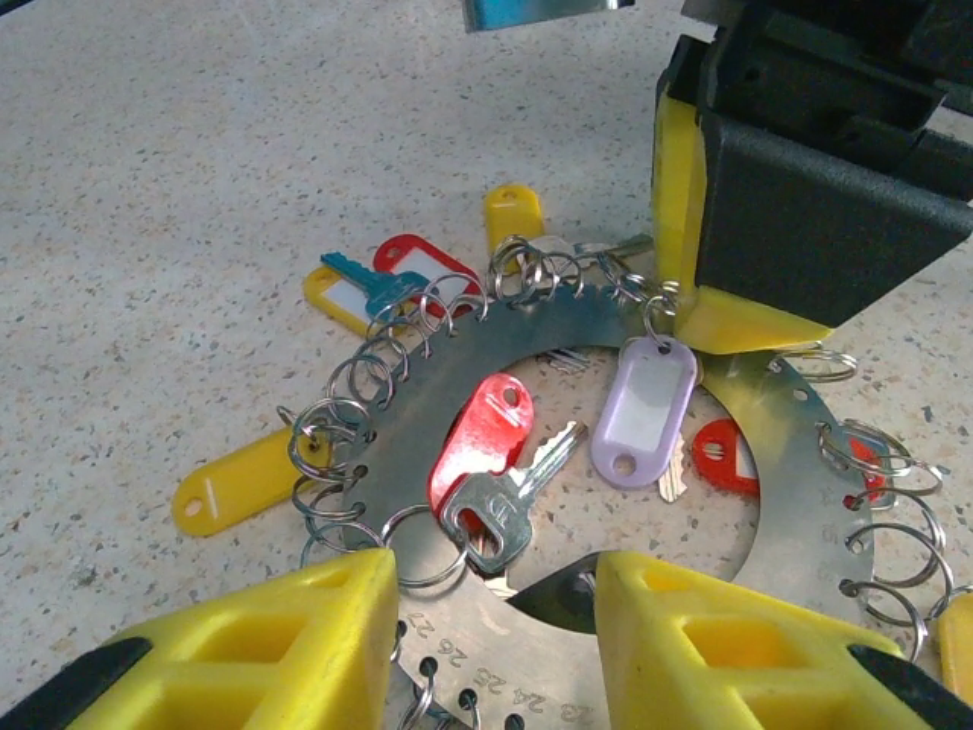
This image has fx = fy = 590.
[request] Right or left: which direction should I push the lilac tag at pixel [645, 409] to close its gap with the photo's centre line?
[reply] Left.
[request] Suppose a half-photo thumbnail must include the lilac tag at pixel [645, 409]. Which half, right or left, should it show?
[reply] Right.
